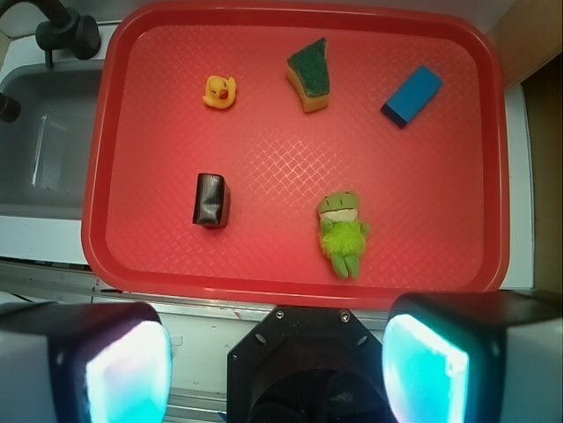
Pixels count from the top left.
Question: Need depth of the spot at (506,163) from the camera. In centimetres, please. No need to be exact.
Answer: 27 centimeters

Question: From where this photo was taken, how far away is the spot at (256,28)? In centimetres, please. No need to be exact.
Answer: 31 centimeters

Question: What's the depth to the spot at (97,34)? In centimetres, please. No need to be exact.
Answer: 32 centimeters

Question: Which one is more in the foreground, the spot at (27,183) or the spot at (392,252)?
Answer: the spot at (392,252)

Question: Would you say the spot at (118,94) or the spot at (224,208) is farther from the camera?
Answer: the spot at (118,94)

